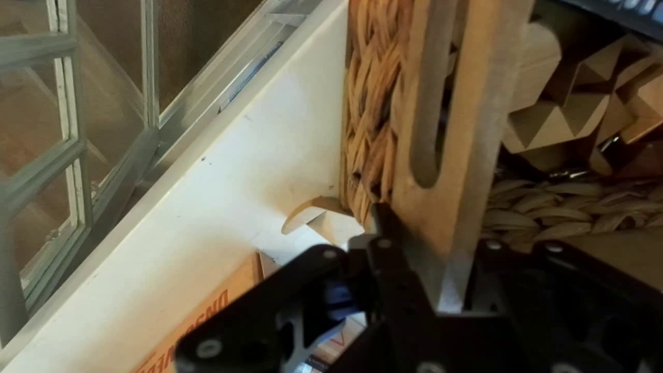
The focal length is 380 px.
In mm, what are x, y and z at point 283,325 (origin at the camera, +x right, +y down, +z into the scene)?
(-13, 34, 95)

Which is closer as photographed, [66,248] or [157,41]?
[66,248]

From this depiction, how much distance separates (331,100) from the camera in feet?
0.71

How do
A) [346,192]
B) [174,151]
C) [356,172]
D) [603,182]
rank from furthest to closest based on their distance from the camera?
1. [174,151]
2. [603,182]
3. [346,192]
4. [356,172]

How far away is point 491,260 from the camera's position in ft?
0.39

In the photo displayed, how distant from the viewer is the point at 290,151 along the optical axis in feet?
0.74

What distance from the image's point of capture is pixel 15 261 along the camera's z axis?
1.190 feet

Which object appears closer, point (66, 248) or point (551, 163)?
point (551, 163)

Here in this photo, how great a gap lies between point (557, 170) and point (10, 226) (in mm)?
456

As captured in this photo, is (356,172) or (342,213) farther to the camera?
(342,213)

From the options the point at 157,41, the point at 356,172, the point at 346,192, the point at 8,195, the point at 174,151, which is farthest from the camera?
the point at 157,41

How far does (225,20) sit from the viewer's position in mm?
1148

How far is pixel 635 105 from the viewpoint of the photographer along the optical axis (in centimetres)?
23.7

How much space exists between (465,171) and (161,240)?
18.9cm

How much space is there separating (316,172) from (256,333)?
0.503 feet

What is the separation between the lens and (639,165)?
245 mm

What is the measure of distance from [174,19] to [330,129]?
110.0 cm

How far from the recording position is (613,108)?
9.26 inches

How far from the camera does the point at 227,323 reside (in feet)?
0.29

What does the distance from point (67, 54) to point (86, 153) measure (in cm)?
14.1

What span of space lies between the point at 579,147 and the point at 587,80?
0.150ft

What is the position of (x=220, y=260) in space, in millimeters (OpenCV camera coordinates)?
(-73, 46, 244)

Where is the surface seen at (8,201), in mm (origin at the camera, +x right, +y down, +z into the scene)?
(-302, 12, 352)
